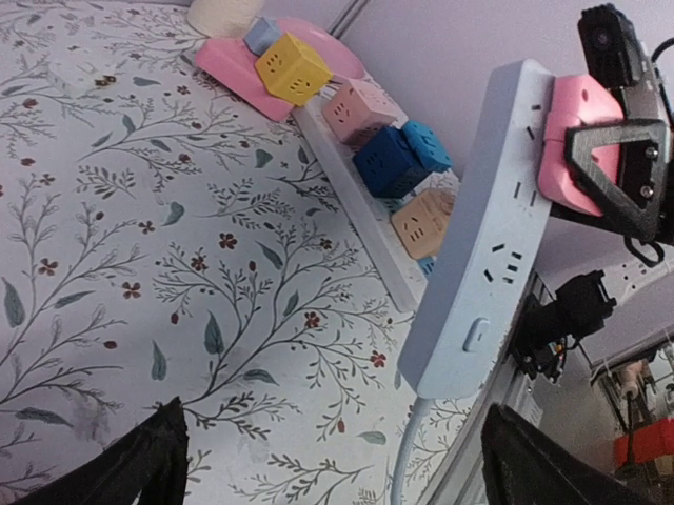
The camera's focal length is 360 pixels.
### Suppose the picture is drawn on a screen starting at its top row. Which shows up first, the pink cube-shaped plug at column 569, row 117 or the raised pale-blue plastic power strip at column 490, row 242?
The pink cube-shaped plug.

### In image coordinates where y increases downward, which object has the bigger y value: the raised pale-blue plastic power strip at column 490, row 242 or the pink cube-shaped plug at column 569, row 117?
The raised pale-blue plastic power strip.

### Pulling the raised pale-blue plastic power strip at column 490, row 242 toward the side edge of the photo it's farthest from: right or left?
Left.

